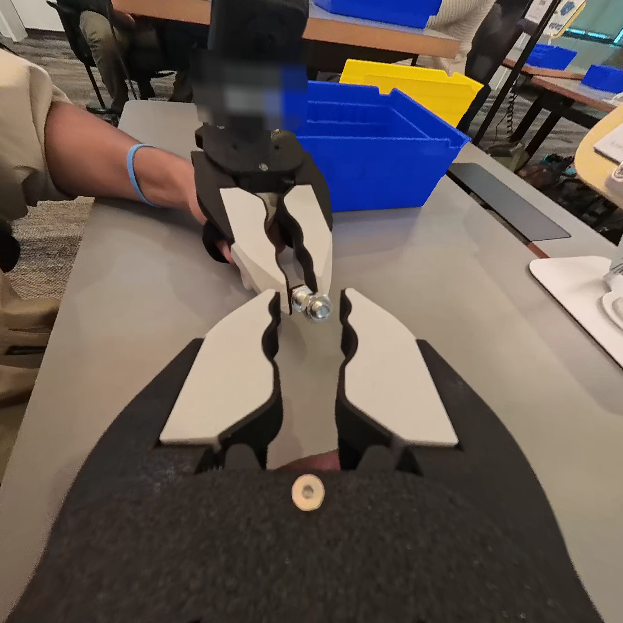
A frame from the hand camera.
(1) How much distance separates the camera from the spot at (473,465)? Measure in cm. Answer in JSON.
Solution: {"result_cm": 5.7}
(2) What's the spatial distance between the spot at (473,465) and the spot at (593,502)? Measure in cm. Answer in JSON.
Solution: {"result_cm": 24.7}
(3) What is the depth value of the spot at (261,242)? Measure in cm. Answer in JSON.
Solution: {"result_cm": 16.8}
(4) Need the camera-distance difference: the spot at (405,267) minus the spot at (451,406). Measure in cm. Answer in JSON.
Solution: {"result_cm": 26.0}
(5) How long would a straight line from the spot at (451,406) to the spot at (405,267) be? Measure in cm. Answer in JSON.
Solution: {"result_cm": 28.4}
